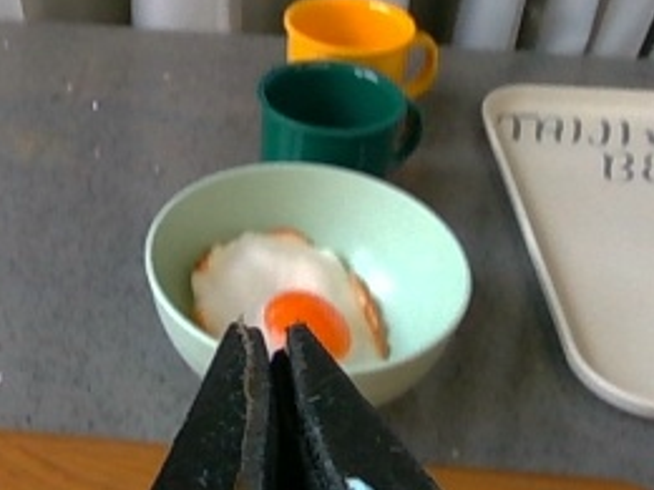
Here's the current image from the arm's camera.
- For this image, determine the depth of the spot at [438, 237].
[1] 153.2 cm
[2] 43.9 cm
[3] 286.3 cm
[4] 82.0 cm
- [2] 43.9 cm
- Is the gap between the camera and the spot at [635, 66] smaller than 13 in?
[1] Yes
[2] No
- [2] No
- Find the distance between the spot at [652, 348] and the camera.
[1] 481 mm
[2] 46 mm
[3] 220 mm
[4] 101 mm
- [1] 481 mm
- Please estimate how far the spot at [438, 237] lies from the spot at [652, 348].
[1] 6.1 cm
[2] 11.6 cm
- [2] 11.6 cm
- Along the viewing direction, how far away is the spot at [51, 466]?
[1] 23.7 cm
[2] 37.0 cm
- [2] 37.0 cm
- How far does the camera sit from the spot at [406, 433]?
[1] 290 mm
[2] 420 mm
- [2] 420 mm
